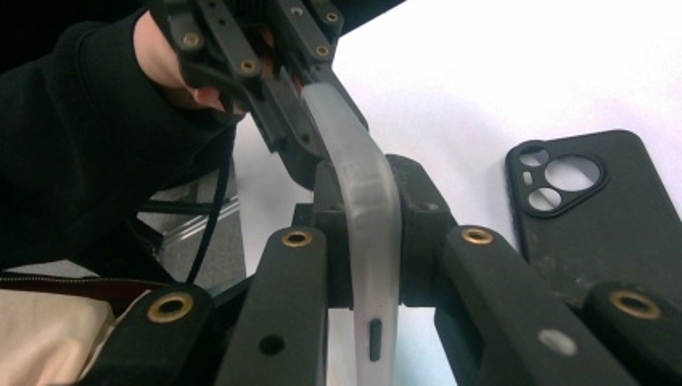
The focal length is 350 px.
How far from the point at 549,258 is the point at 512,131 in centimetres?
11.3

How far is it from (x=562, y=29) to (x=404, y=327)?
29.8 centimetres

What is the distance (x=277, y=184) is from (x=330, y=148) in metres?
0.257

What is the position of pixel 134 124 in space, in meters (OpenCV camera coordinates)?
(-0.137, -0.045, 0.231)

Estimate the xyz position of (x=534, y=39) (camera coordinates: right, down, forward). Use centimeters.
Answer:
(17.9, -14.1, 32.0)

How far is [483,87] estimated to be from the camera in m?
0.309

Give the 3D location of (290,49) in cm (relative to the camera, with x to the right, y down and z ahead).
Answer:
(-2.3, -6.5, 15.9)

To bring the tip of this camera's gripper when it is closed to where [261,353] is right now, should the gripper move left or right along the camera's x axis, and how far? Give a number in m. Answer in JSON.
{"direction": "left", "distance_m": 0.020}

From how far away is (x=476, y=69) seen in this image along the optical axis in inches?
12.84

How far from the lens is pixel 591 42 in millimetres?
290

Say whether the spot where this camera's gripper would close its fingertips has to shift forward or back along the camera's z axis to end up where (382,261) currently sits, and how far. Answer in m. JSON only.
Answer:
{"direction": "back", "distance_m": 0.030}

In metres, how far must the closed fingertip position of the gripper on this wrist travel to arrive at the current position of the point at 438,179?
0.170

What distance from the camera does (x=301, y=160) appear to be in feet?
0.382

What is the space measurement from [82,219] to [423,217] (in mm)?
290

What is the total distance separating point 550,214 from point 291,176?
6.39 inches

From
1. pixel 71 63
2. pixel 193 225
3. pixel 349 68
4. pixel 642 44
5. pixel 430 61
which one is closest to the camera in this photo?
pixel 71 63

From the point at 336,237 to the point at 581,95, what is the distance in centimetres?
27.0

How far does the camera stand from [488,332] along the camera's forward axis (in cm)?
5.5

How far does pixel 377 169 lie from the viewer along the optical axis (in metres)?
0.083

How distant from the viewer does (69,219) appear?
0.876 feet

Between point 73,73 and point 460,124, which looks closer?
point 73,73

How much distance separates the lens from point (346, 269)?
0.273 feet

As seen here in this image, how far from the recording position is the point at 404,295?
0.087 metres

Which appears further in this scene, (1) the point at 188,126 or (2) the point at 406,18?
(2) the point at 406,18

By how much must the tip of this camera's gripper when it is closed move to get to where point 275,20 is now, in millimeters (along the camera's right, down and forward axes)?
(-38, -86, 47)

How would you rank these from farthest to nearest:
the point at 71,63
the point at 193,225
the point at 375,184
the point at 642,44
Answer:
the point at 193,225, the point at 642,44, the point at 71,63, the point at 375,184

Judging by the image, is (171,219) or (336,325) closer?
(336,325)
